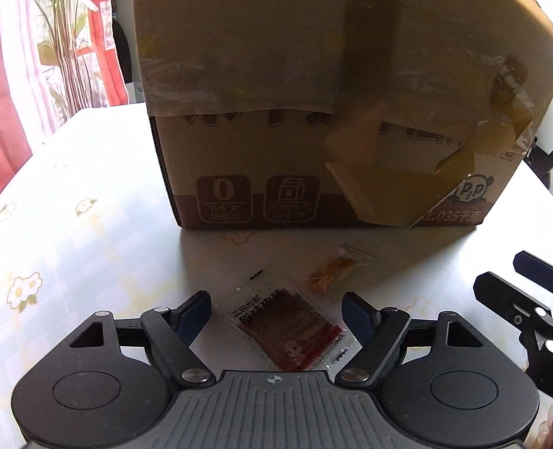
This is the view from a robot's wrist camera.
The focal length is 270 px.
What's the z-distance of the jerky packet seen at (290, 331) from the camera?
153 millimetres, roughly.
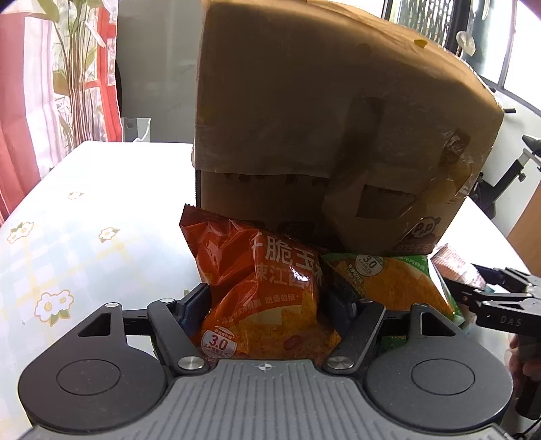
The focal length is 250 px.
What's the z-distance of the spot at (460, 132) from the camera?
166 millimetres, roughly.
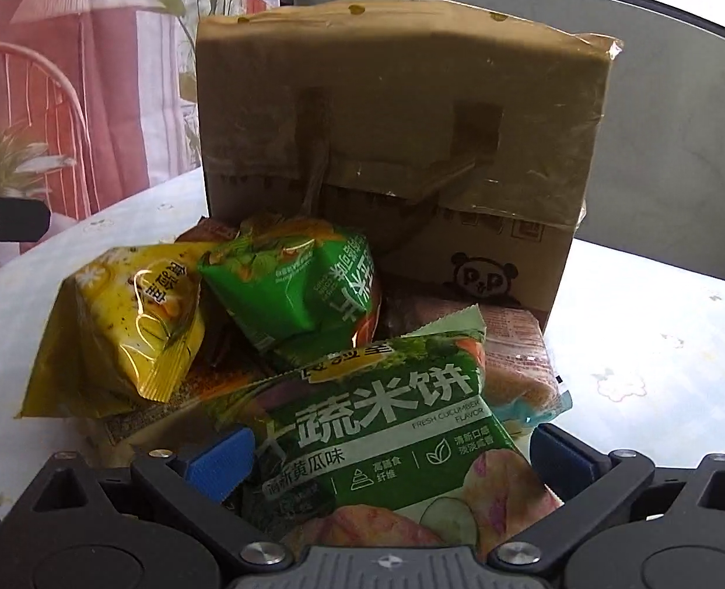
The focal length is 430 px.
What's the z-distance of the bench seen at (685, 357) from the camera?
294 millimetres, roughly.
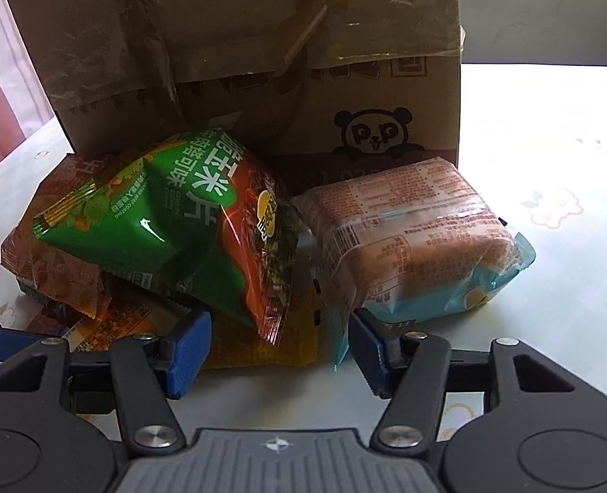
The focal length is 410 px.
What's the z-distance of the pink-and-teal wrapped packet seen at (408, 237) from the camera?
186 millimetres, roughly.
